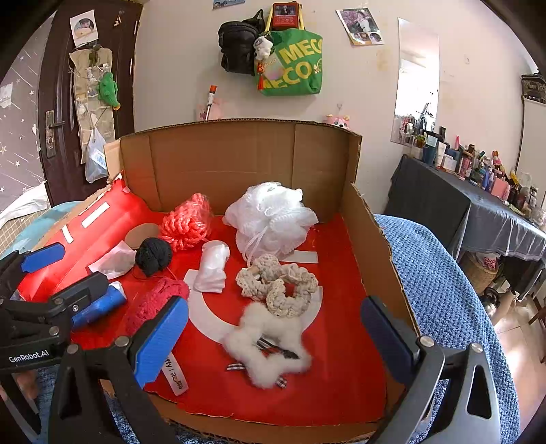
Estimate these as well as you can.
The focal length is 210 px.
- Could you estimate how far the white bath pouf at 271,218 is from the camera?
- 21.0 cm
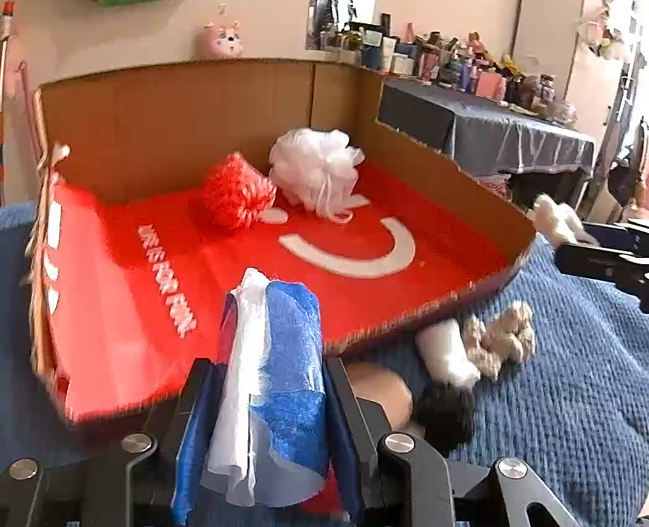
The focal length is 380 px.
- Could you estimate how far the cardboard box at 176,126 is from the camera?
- 33.5 cm
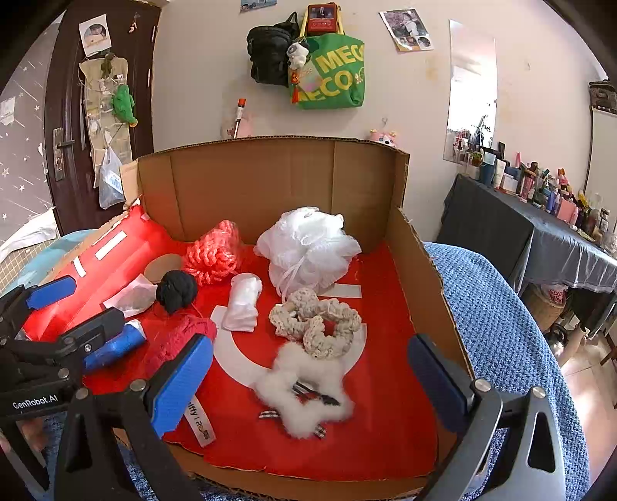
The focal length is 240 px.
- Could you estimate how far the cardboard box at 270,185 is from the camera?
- 26.1 cm
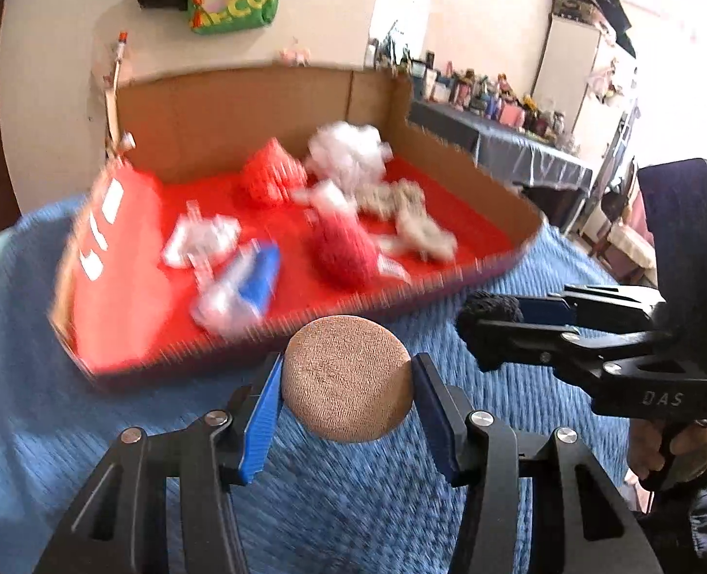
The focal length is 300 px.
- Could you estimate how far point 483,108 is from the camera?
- 123.7 cm
